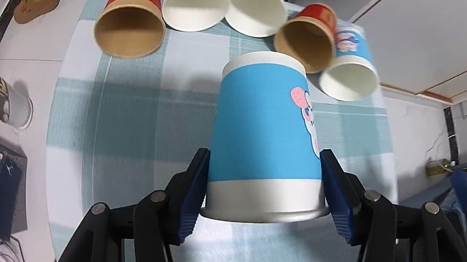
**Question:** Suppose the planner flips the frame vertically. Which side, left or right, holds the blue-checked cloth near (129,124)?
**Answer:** Left.

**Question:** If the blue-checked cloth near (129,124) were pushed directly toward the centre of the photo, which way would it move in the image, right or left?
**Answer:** Right.

